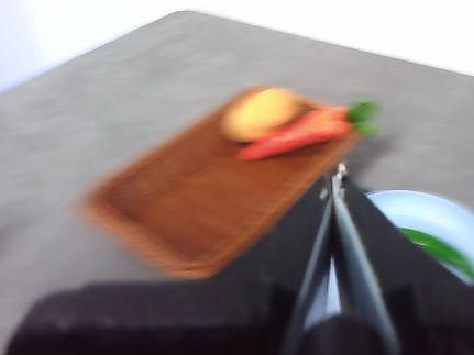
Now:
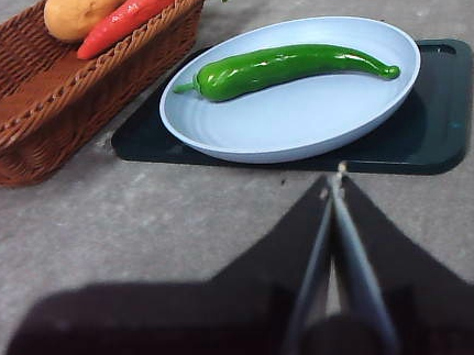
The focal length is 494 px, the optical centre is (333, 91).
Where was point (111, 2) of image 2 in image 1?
[281, 124]
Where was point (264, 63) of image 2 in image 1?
hidden
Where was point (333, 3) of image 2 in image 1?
[455, 162]
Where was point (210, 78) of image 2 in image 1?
hidden
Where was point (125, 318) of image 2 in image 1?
on the gripper
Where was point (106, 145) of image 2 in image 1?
hidden
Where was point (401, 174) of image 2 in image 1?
out of view
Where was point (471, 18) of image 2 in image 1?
out of view
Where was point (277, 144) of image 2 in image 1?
hidden
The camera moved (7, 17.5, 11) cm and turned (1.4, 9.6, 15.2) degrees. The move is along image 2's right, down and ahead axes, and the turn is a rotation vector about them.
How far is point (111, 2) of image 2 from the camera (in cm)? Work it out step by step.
Match in image 1: (281, 124)
Lens distortion: small
With the camera's turn undone = (281, 124) rotated by (-1.4, -9.6, -15.2) degrees = (208, 161)
Disparity in y = 161 - 2 = 159 px
Pixels from centre = 161 - 91 = 70 px
Depth = (focal length × move down - pixels from centre × move ahead) / disparity = (494 × 17.5 - 70 × 11) / 159 = (8645 - 770) / 159 = 7875 / 159 = 49.5 cm
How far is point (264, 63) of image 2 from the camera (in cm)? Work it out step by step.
Match in image 1: hidden, so can't triangulate
Depth ≈ 39.7 cm
